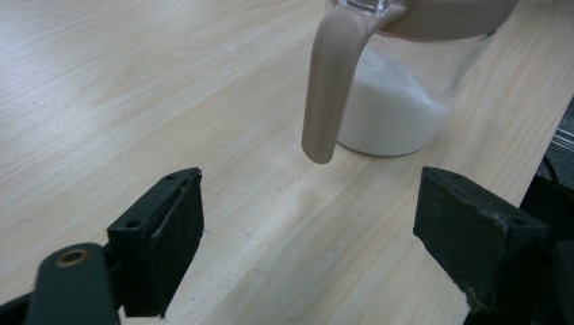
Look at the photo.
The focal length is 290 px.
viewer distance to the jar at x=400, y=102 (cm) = 14
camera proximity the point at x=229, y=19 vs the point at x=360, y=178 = point at x=360, y=178
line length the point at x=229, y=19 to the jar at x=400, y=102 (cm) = 19
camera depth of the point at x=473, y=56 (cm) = 13
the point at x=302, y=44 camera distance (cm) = 24
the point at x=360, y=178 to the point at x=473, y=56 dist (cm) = 8
